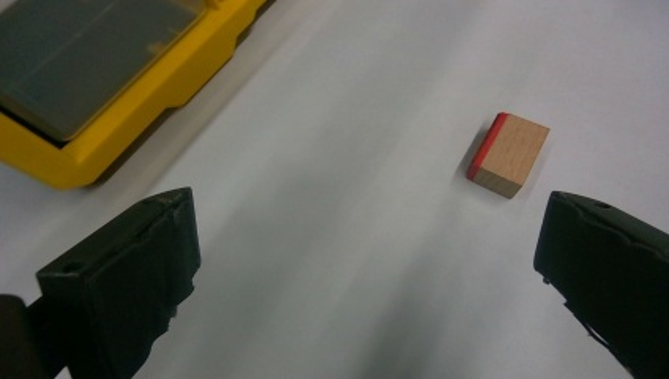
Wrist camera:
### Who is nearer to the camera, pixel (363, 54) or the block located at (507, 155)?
The closer one is the block located at (507, 155).

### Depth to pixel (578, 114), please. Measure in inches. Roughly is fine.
Its depth is about 7 inches.

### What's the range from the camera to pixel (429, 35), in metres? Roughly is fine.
About 0.22 metres.

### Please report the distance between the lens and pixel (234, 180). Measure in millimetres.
The camera is 185 millimetres from pixel (234, 180).

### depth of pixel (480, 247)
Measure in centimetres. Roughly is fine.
Pixel (480, 247) sits about 16 centimetres away.

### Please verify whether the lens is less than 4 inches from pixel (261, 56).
No.

